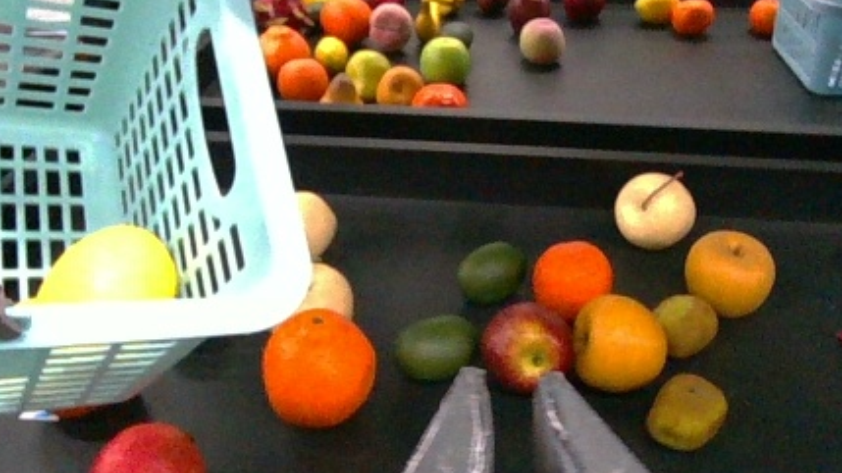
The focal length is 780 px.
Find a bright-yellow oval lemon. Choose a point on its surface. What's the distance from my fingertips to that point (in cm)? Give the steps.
Where the fingertips would meet: at (501, 399), depth ~ 10.0 cm
Bright-yellow oval lemon: at (106, 265), depth ~ 42.1 cm
Forward = object depth - fingertip depth = 42.1 - 10.0 = 32.1 cm
Right of the fingertips ~ -18.8 cm
Down from the fingertips ~ 0.0 cm
Straight-line distance = sqrt(forward**2 + right**2 + down**2) = sqrt(32.1**2 + (-18.8)**2 + 0.0**2) = 37.2 cm
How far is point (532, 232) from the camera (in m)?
0.934
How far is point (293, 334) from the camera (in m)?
0.646
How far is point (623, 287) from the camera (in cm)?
84.3
